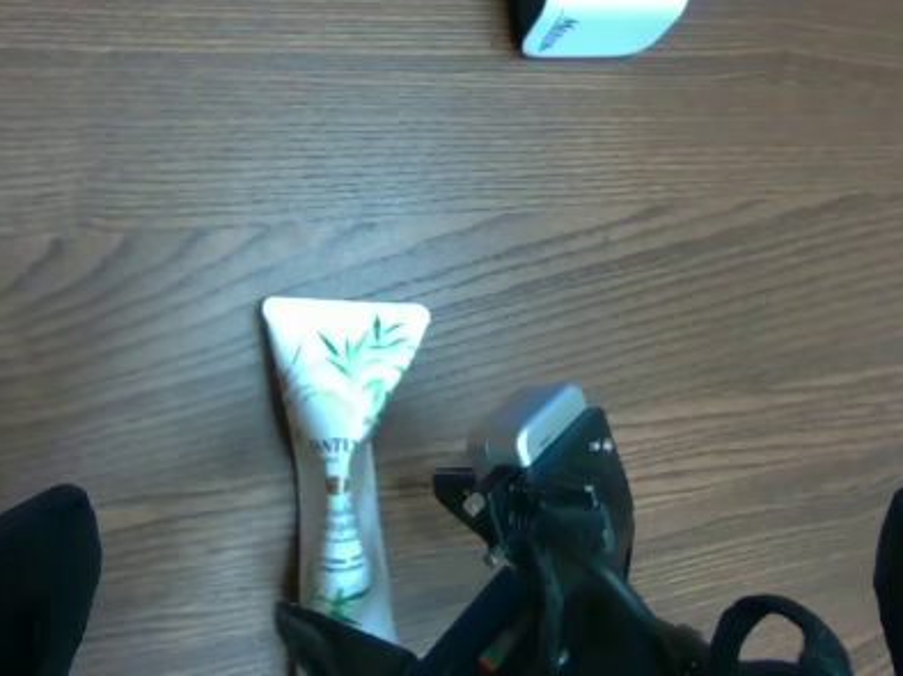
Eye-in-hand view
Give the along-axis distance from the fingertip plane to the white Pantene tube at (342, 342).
Looks like 0.241 m.
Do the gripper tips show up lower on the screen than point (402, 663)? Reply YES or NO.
NO.
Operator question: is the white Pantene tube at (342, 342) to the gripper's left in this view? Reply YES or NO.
YES
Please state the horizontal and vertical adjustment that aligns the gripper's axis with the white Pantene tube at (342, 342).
Move the gripper 0.066 m left and 0.123 m down.
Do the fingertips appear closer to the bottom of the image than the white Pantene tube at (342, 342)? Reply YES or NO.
YES.
